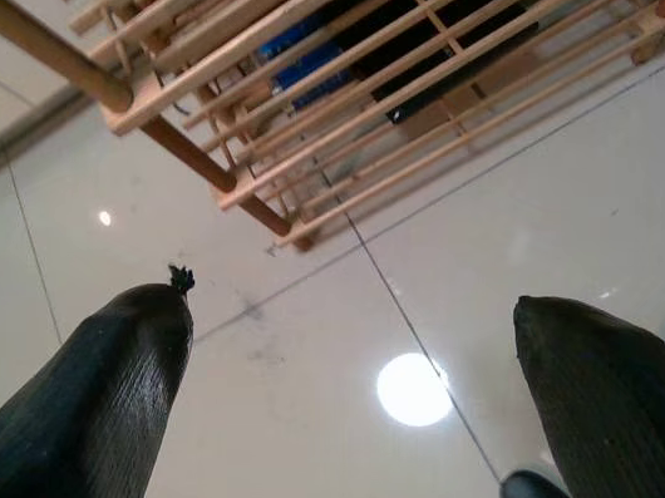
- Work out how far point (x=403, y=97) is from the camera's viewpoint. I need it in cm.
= 61.4
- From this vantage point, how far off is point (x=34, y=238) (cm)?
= 97.9
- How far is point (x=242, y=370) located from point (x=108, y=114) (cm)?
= 52.0
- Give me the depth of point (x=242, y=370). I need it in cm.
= 80.8
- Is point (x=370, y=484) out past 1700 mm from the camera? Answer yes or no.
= No
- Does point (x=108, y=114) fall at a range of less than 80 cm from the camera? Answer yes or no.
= Yes
